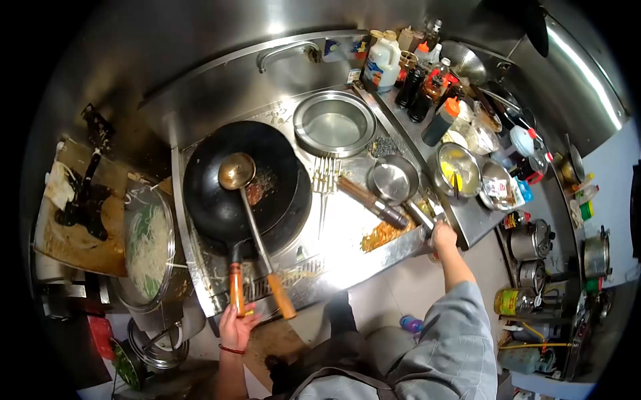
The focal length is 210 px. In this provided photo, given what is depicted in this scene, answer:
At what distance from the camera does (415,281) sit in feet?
4.85

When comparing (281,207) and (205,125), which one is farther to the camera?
(205,125)

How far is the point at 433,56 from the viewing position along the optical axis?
69.2 cm

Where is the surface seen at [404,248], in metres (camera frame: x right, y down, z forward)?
(0.222, 0.118, 0.615)

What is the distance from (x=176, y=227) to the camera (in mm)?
585

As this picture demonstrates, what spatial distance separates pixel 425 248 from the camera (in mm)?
635

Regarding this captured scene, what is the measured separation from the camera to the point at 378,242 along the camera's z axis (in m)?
0.64

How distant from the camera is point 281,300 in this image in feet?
1.35

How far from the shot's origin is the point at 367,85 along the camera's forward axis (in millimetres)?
792

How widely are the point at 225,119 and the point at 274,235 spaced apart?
59.6 cm

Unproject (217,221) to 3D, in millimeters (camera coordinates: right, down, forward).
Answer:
(-331, 31, 519)

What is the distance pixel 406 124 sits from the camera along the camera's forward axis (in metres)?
0.73

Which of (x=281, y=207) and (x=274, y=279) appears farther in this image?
(x=281, y=207)

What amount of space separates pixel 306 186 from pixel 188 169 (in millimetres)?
389

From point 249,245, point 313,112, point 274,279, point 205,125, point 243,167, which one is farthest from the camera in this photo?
point 313,112

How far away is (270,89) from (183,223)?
70.2 cm

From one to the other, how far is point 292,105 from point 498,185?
95.6 cm

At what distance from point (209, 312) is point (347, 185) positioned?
0.63 meters

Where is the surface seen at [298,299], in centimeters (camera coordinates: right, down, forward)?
(-10.3, 25.5, 55.0)

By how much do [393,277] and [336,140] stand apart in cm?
108.5

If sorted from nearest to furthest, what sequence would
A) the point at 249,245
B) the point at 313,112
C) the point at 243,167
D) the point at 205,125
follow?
the point at 249,245 → the point at 243,167 → the point at 205,125 → the point at 313,112

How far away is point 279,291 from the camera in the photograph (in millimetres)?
419

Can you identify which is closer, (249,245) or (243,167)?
(249,245)
